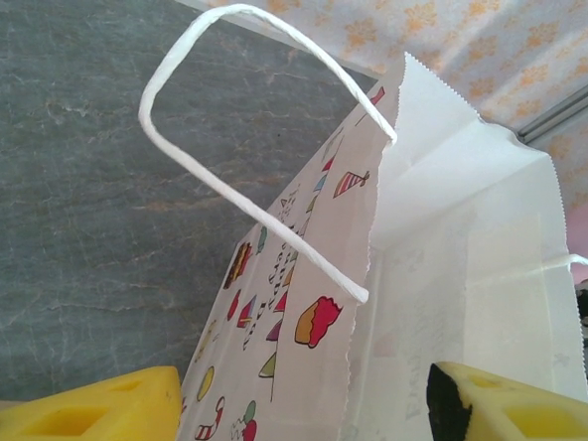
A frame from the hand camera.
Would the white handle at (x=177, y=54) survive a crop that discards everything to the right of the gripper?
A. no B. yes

B

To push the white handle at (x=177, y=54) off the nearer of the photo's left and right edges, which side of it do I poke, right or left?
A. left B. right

B

